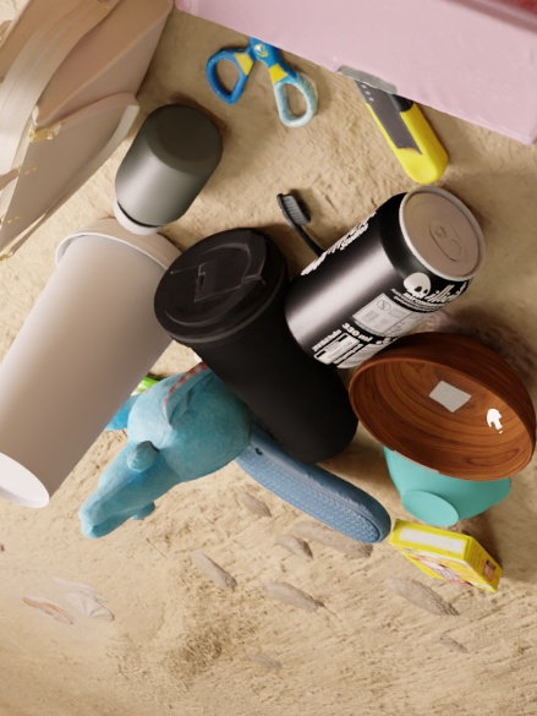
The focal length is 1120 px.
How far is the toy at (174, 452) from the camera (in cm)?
96.6
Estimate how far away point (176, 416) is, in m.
1.088
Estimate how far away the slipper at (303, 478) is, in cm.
106.4
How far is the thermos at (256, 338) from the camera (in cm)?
90.9
